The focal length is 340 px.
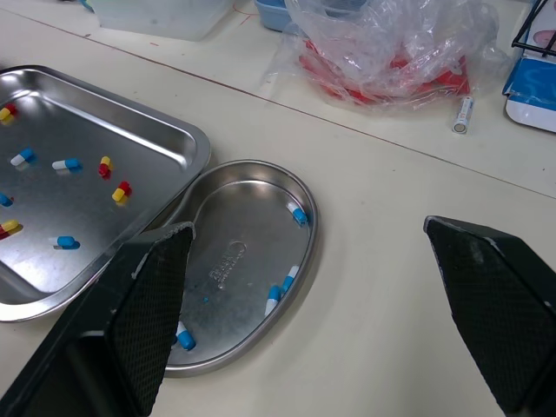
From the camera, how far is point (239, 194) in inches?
11.38

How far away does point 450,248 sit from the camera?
0.09 meters

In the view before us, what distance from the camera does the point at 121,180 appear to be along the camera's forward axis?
0.31m

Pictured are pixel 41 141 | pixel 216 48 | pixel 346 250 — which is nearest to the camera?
pixel 346 250

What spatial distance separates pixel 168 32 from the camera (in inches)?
18.41

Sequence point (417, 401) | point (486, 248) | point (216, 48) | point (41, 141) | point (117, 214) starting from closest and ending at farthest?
1. point (486, 248)
2. point (417, 401)
3. point (117, 214)
4. point (41, 141)
5. point (216, 48)

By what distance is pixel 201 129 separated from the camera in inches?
13.70

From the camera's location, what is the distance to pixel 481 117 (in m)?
0.35

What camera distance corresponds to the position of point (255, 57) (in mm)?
434

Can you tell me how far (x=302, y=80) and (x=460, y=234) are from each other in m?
0.35

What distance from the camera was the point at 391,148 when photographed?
324 mm

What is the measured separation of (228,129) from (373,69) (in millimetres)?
150

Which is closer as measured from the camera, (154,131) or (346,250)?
(346,250)

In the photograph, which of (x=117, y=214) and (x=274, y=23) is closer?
(x=117, y=214)

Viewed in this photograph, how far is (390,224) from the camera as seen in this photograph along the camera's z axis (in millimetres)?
269

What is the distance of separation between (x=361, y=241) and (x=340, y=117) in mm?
155

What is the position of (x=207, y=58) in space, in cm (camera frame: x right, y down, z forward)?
(-9.2, -19.5, 43.7)

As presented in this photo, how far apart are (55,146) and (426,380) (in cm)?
38.4

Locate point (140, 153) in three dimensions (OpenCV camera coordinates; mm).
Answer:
(-135, -55, 332)

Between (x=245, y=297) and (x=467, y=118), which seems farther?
(x=467, y=118)

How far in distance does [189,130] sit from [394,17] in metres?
0.21

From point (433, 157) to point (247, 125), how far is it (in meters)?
0.18

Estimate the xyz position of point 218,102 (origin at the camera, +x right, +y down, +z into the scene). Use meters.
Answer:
(-0.066, -0.118, 0.376)
